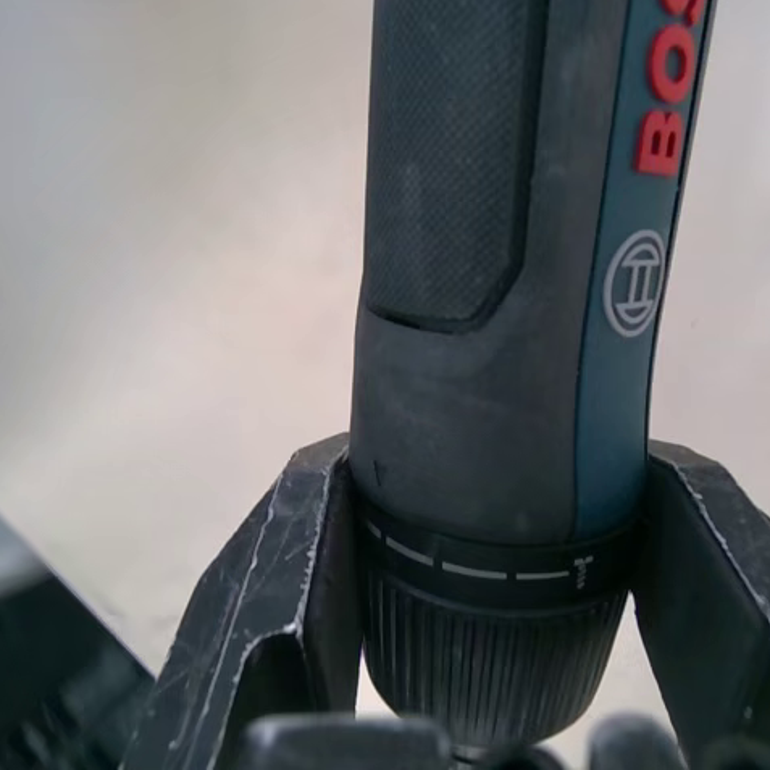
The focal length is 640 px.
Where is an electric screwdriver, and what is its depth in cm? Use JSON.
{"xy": [530, 136], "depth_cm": 5.9}
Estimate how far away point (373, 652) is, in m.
0.084
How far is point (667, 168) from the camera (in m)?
0.065
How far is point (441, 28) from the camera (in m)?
0.059
